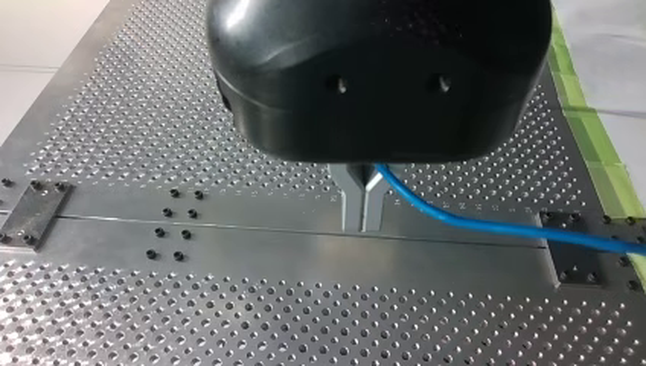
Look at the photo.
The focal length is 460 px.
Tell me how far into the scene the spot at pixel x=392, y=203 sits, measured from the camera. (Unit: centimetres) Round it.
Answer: 57 centimetres
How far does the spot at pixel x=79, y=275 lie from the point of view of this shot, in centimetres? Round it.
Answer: 50 centimetres
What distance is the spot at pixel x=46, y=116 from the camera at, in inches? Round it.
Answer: 26 inches
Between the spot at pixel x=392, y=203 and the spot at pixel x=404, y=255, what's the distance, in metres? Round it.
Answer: 0.08 metres
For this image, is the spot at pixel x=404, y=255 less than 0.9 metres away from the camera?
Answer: Yes
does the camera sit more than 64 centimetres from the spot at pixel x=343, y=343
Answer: No
